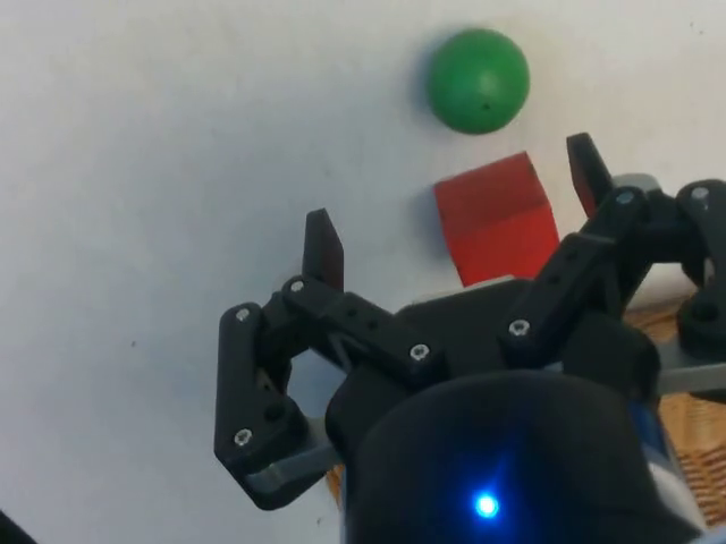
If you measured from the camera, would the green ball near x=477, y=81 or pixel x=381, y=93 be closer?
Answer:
Weighing the green ball near x=477, y=81 against pixel x=381, y=93 for camera distance, the nearer is the green ball near x=477, y=81.
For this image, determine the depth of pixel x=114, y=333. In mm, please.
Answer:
Relative to the camera, pixel x=114, y=333 sits at a depth of 415 mm.
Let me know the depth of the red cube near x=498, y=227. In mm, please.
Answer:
From where the picture was taken, the red cube near x=498, y=227 is about 315 mm away.
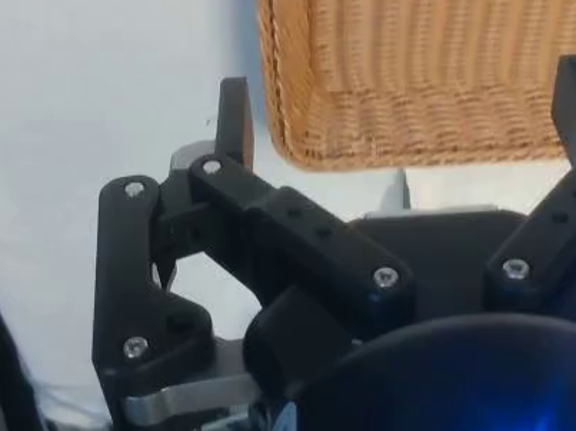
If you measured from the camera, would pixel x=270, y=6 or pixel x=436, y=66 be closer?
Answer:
Weighing pixel x=270, y=6 against pixel x=436, y=66 for camera distance, the nearer is pixel x=270, y=6.
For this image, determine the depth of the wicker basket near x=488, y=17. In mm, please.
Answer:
Relative to the camera, the wicker basket near x=488, y=17 sits at a depth of 587 mm.
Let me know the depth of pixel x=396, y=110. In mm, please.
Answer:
From where the picture was taken, pixel x=396, y=110 is about 631 mm away.
